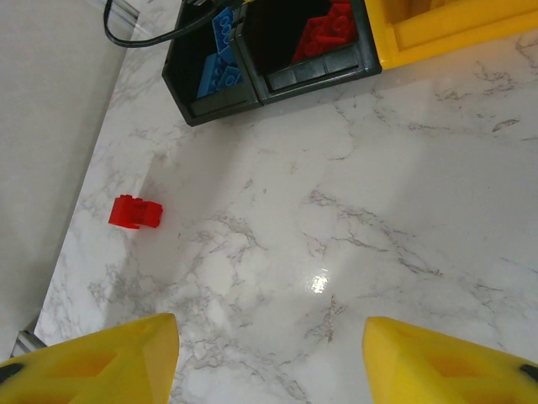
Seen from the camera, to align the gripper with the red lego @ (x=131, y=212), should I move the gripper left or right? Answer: left
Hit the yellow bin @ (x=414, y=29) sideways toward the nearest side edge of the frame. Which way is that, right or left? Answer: right
